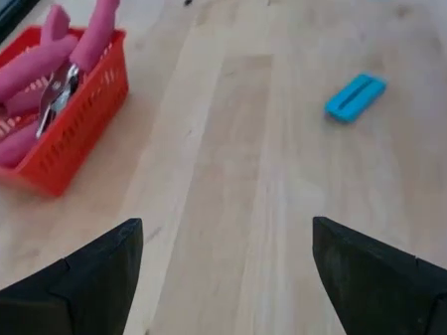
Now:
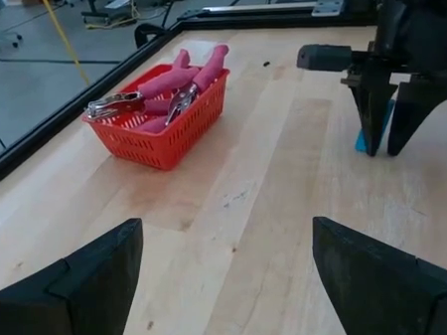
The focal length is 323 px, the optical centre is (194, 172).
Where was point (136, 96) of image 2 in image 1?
out of view
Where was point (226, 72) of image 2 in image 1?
[122, 34]
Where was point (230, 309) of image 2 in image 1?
out of view
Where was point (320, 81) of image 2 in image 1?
[259, 22]
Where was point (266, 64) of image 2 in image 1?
[188, 1]
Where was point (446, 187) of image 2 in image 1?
[424, 191]
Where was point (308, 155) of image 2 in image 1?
[244, 153]
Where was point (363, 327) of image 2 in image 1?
on the gripper
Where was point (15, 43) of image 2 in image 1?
out of view
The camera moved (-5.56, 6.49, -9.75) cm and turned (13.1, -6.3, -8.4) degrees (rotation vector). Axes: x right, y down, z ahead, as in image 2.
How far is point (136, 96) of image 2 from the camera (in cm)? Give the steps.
Same point in image 1: out of view, so can't triangulate
Depth ≈ 35.4 cm
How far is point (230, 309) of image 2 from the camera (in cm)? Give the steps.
Same point in image 1: out of view, so can't triangulate
Depth ≈ 22.0 cm
